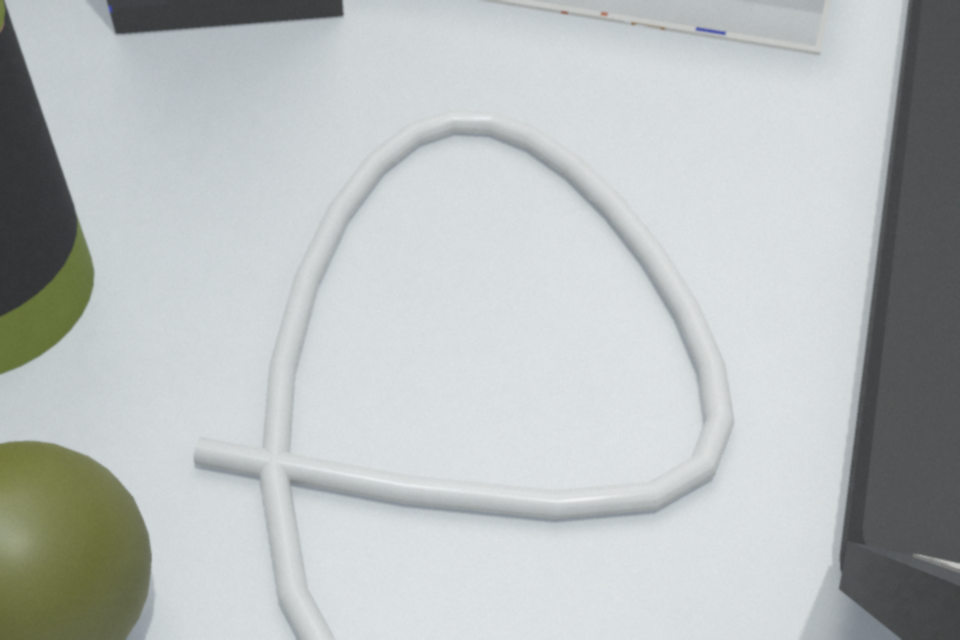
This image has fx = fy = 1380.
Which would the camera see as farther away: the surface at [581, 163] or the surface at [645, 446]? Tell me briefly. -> Farther: the surface at [581, 163]
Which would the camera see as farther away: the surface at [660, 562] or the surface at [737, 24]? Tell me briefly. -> Farther: the surface at [737, 24]
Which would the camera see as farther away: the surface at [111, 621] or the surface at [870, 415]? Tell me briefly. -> Farther: the surface at [870, 415]
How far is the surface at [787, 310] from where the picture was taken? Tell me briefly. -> The camera is 0.276 meters from the surface at [787, 310].
